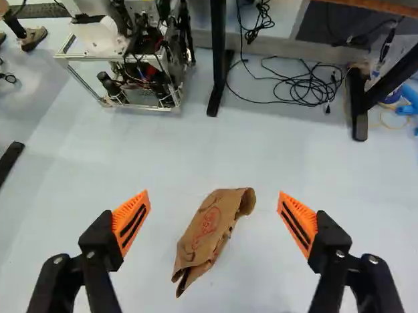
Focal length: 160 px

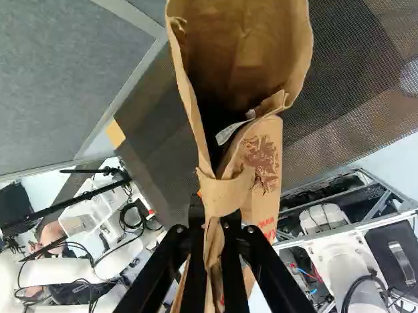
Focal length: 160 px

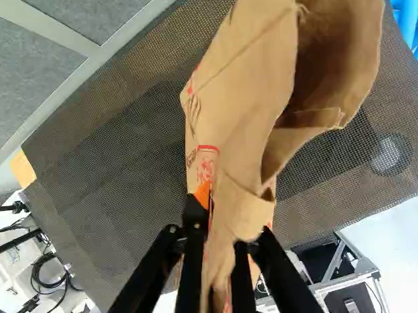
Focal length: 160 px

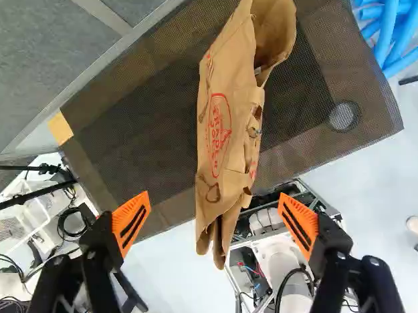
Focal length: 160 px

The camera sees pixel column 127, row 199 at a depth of 66.3 centimetres.
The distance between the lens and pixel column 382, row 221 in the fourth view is 105.7 centimetres.
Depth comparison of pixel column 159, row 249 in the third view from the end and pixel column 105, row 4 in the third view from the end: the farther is pixel column 105, row 4 in the third view from the end.
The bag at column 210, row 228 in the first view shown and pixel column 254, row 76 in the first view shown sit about 106.2 centimetres from each other.
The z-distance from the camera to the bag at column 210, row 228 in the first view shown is 55.7 centimetres.
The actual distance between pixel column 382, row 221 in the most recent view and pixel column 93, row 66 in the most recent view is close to 188.5 centimetres.
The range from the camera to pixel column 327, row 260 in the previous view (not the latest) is 63.4 centimetres.
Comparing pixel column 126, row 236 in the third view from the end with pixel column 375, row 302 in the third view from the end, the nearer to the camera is pixel column 375, row 302 in the third view from the end.
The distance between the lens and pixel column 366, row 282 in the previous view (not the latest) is 47.0 centimetres.
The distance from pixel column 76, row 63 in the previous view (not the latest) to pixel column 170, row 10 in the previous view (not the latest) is 25.7 centimetres.
